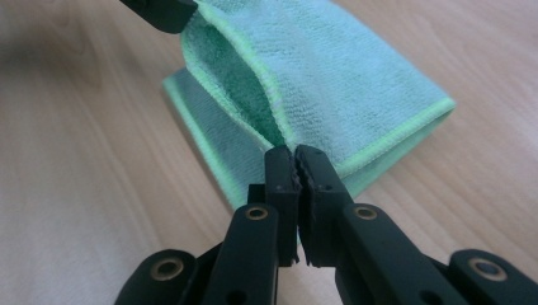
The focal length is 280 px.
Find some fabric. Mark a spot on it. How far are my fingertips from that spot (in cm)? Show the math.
Where the fingertips would meet: at (290, 168), depth ≈ 11.2 cm
Fabric: at (293, 79), depth ≈ 11.2 cm
Ahead = object depth - fingertip depth = 11.2 - 11.2 = 0.0 cm
Right of the fingertips ≈ 0.1 cm
Down from the fingertips ≈ -3.6 cm
Straight-line distance = √(ahead² + right² + down²) = √(0.0² + 0.1² + (-3.6)²) = 3.6 cm
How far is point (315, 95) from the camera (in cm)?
11.7
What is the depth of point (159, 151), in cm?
16.4
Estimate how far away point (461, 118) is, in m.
0.173
